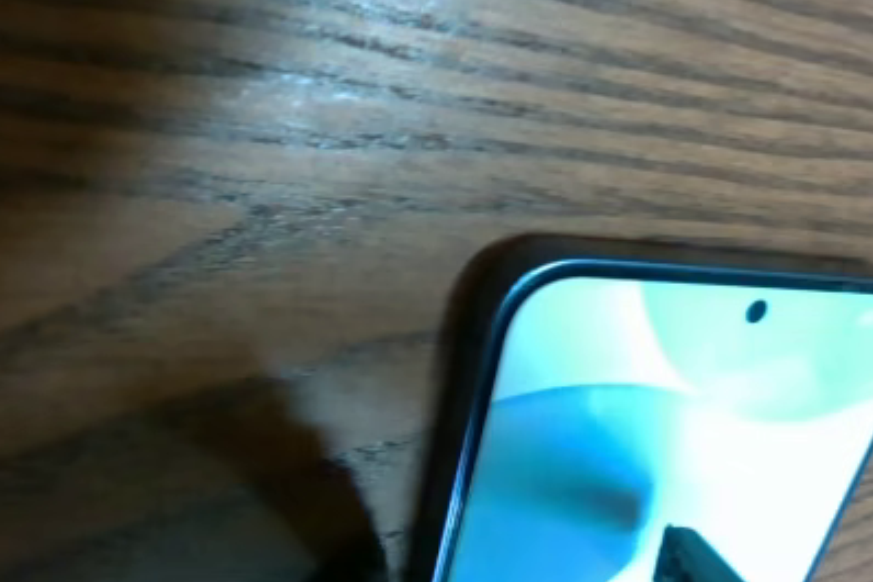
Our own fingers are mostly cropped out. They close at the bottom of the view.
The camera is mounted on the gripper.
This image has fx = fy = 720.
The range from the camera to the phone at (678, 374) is 93 mm.
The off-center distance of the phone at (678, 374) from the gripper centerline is 25 mm to the right.
